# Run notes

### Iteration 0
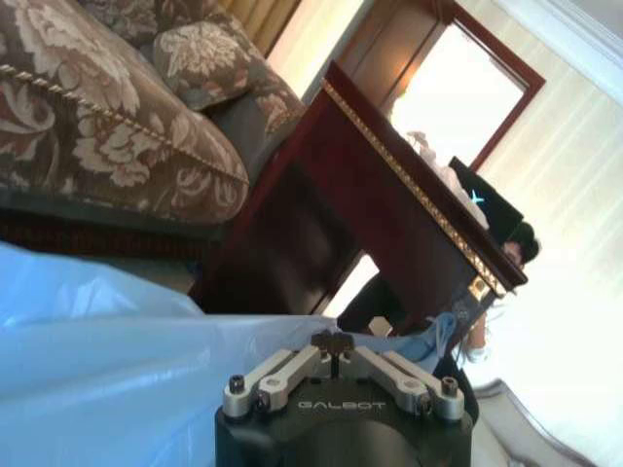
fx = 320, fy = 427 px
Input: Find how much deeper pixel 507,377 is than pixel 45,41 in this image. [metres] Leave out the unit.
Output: 1.95
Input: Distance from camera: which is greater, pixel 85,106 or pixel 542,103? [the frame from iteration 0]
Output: pixel 542,103
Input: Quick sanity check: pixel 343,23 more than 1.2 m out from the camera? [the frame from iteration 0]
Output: yes

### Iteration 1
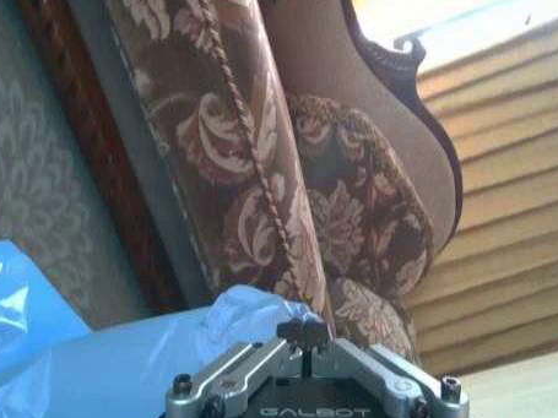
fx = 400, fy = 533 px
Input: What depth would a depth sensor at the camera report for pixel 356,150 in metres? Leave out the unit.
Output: 1.42
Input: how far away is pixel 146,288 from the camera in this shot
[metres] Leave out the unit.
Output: 0.90
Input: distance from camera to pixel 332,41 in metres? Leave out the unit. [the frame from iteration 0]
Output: 2.55
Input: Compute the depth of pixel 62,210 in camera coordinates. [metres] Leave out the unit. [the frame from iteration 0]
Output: 0.78
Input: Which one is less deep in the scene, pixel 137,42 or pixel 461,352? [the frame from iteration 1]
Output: pixel 137,42
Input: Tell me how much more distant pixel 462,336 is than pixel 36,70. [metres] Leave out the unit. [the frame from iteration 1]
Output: 2.35
